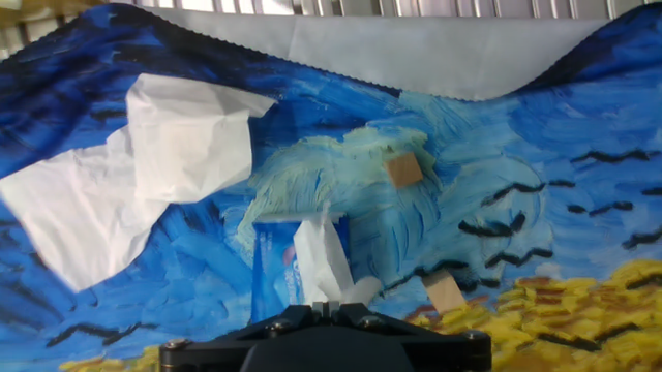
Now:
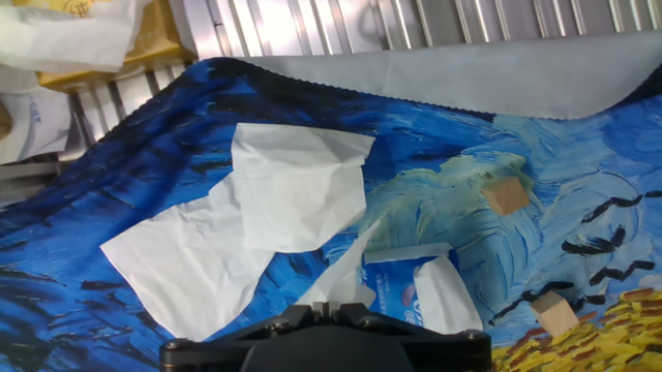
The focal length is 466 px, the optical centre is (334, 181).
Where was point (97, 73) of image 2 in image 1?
[1, 10]
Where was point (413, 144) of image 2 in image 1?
[318, 112]
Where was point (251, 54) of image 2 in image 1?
[161, 5]
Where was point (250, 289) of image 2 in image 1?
[141, 240]
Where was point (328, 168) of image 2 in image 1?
[212, 120]
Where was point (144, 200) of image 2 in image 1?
[43, 143]
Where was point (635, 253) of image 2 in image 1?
[534, 240]
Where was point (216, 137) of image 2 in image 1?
[118, 87]
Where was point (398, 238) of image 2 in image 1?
[296, 204]
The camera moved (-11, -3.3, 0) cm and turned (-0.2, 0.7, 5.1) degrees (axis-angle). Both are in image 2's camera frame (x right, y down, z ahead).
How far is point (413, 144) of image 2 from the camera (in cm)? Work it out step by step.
Match in image 1: (318, 112)
Lens distortion: small
With the camera's turn undone = (318, 112) rotated by (0.2, -0.7, -5.1) degrees = (306, 112)
Shift in x = 306 - 413 = -107 px
Pixels from centre = 306 - 334 = -28 px
Depth = (focal length * move right - pixels from centre * move ahead) / shift = (466 * (-11) - (-28) * 0) / (-107) = (-5126 - 0) / (-107) = -5126 / (-107) = 47.9 cm
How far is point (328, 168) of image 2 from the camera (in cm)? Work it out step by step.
Match in image 1: (212, 120)
Lens distortion: small
With the camera's turn undone = (212, 120) rotated by (0.2, -0.7, -5.1) degrees = (201, 130)
Shift in x = 201 - 328 = -127 px
Pixels from centre = 201 - 334 = -133 px
Depth = (focal length * move right - pixels from centre * move ahead) / shift = (466 * (-11) - (-133) * 0) / (-127) = (-5126 - 0) / (-127) = -5126 / (-127) = 40.4 cm
